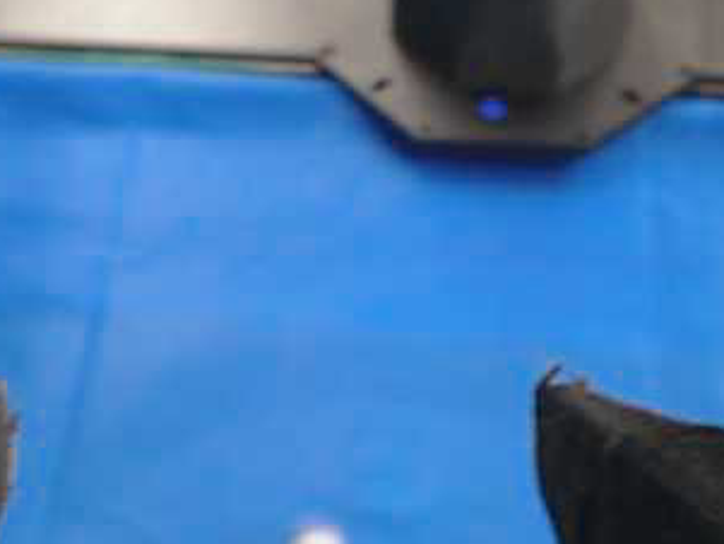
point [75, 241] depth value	76 centimetres
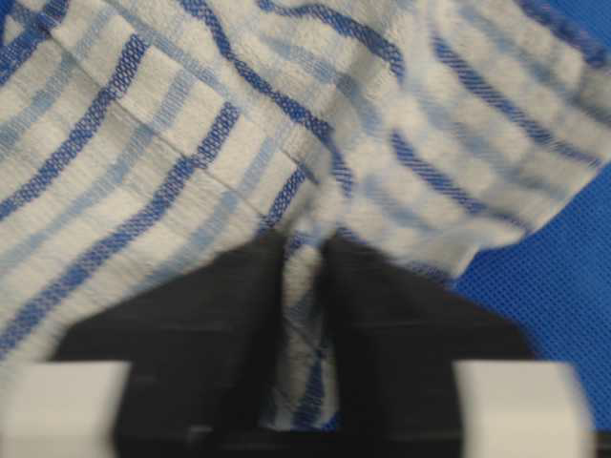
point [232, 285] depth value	11 centimetres
